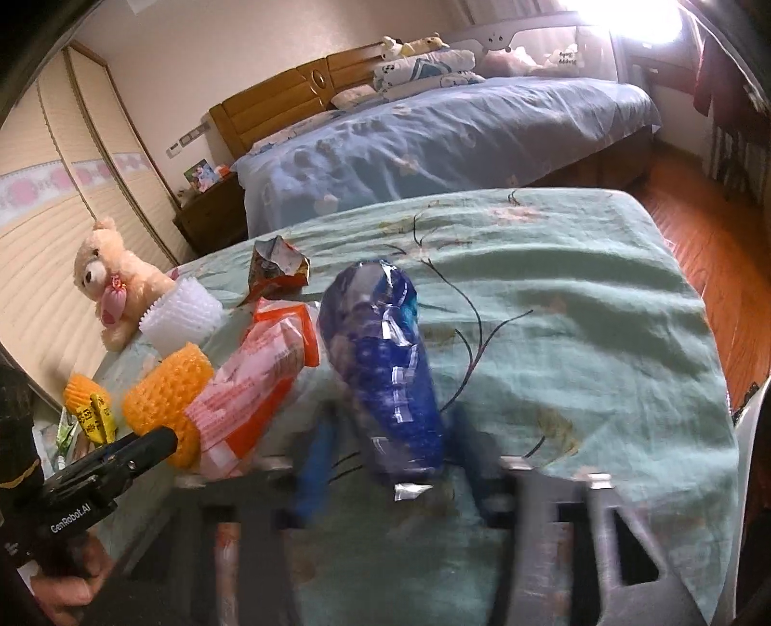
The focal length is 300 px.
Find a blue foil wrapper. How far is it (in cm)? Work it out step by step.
Location: (367, 314)
Endpoints: (343, 380), (427, 363)
Span in the image = sqrt((427 - 343)^2 + (380 - 363)^2) = 86 px
True span: about 3.3 cm
Depth = focal length * true span / span in the image = 300 * 3.3 / 86 = 11.5 cm
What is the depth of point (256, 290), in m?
0.241
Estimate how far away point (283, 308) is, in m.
0.162
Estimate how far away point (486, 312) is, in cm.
15.7
